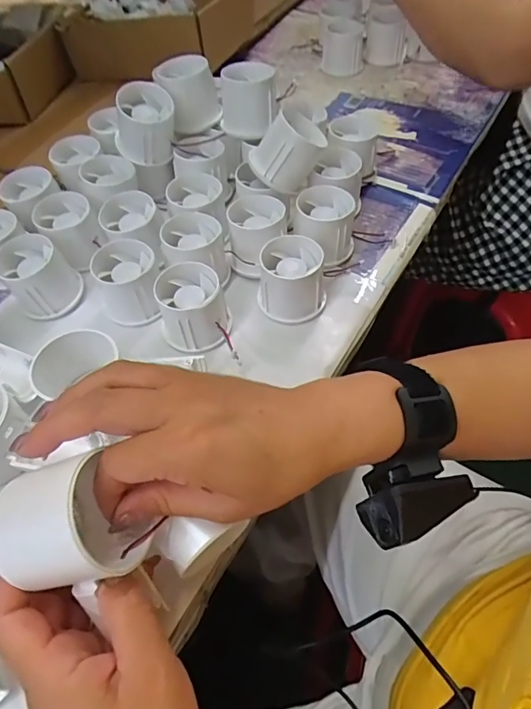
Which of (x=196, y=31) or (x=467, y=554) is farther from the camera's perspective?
(x=196, y=31)

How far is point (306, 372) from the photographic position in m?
0.364

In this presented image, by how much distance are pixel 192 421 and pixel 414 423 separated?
0.118 meters

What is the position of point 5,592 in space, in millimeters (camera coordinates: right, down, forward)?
(-122, 111, 217)

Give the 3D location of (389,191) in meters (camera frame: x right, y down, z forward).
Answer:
(0.129, -0.170, 0.483)

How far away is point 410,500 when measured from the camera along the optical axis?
246mm

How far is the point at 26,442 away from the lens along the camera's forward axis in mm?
226

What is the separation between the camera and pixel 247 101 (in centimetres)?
42.8

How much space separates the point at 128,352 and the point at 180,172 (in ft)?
0.607

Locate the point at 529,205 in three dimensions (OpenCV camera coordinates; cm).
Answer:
(37.3, -21.0, 65.5)

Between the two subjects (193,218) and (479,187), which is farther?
(479,187)

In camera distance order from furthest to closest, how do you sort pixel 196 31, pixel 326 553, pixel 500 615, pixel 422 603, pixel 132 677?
pixel 196 31 > pixel 326 553 > pixel 422 603 > pixel 500 615 > pixel 132 677

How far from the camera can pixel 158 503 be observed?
0.228 meters

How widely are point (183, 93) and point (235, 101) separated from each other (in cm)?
5.1

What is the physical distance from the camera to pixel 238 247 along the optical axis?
0.398 m

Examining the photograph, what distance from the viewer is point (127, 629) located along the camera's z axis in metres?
0.211

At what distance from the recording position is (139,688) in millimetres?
201

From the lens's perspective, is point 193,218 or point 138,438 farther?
point 193,218

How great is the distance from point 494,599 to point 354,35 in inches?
25.99

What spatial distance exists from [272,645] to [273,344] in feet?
2.161

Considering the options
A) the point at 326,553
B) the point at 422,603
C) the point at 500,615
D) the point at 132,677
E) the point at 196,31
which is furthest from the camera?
the point at 196,31

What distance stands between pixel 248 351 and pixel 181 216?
136 millimetres

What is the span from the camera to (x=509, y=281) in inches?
28.00
